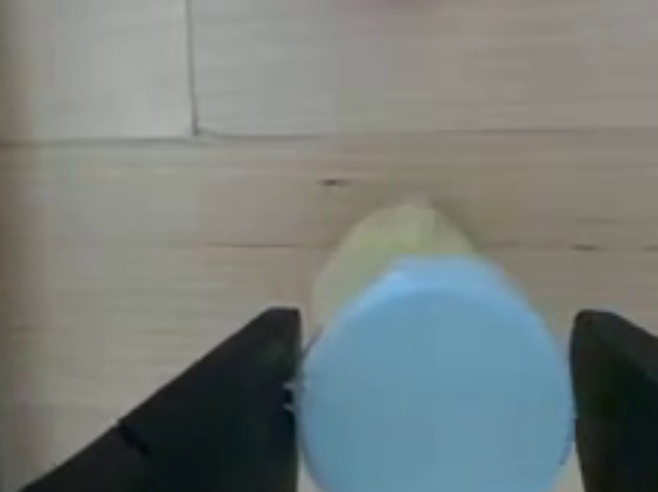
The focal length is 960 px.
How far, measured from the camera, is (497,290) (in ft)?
0.29

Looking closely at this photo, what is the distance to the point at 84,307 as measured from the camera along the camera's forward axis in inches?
6.33

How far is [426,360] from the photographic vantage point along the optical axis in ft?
0.29

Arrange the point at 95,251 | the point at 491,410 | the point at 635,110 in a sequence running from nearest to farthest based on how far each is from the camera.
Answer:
the point at 491,410 < the point at 635,110 < the point at 95,251

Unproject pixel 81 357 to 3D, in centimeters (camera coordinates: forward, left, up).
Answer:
(16.2, 4.2, -1.9)

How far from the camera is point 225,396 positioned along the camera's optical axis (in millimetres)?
84

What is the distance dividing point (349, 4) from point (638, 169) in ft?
0.16

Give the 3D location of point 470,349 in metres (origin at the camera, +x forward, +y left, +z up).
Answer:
(0.089, -0.013, -0.010)

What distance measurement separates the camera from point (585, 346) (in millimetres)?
101

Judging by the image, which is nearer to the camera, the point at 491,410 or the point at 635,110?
the point at 491,410

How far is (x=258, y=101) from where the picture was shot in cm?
14.9

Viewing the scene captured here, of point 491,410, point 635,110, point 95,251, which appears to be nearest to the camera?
point 491,410

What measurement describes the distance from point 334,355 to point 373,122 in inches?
2.48

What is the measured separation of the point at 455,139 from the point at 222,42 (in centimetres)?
3.9

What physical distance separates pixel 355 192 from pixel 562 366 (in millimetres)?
65

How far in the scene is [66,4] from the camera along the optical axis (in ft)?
0.50

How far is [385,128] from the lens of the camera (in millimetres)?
145

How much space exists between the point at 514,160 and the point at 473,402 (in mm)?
61

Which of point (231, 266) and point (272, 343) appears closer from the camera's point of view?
point (272, 343)

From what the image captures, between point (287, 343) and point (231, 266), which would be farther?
point (231, 266)

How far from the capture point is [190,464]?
0.234ft

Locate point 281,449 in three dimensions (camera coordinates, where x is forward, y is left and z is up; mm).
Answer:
(89, 4, -19)

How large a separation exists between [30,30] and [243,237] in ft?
0.16
